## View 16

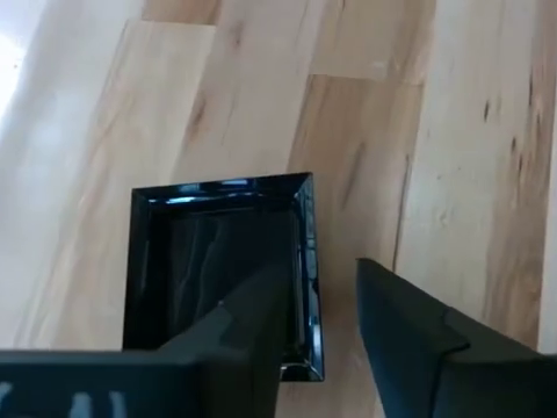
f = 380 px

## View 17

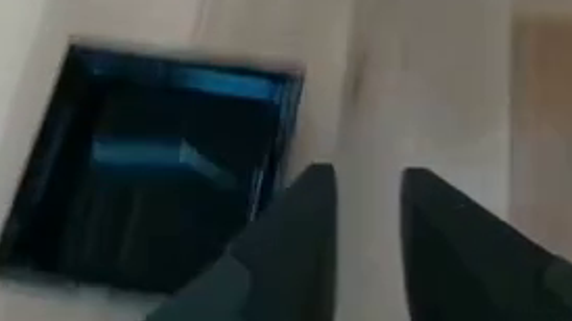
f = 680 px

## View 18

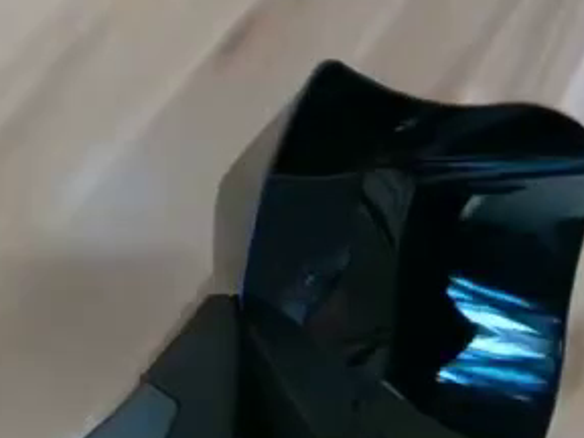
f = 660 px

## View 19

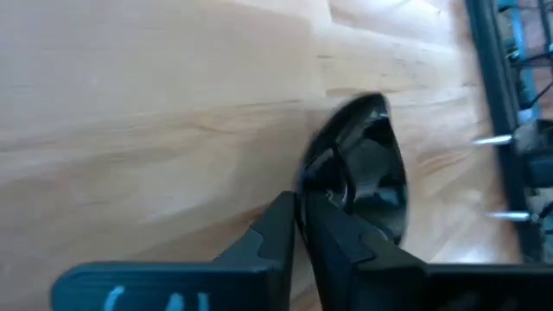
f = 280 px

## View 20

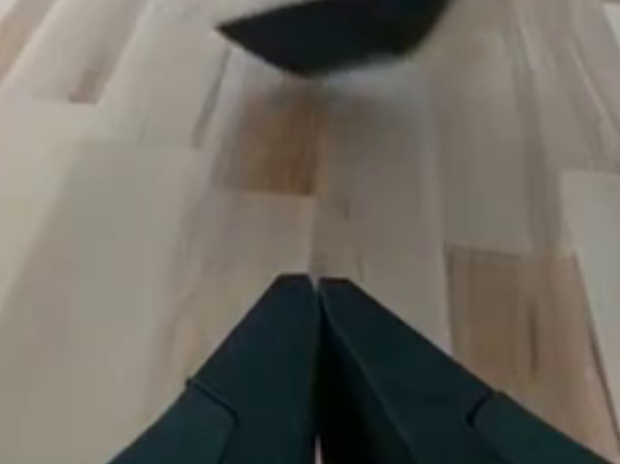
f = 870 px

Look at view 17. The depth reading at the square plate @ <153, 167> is 18.0 cm.
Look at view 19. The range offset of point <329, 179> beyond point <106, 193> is 4.5 cm.
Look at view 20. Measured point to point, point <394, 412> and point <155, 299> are 20.5 cm apart.
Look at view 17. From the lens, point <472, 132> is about 17.4 cm away.
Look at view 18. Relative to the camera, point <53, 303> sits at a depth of 16.8 cm.
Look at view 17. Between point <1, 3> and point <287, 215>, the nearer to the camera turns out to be point <287, 215>.
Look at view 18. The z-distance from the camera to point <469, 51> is 27.2 cm.
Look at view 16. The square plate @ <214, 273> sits 12.2 cm from the camera.
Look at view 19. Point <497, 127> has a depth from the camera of 37.6 cm.
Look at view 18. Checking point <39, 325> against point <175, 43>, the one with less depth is point <39, 325>.
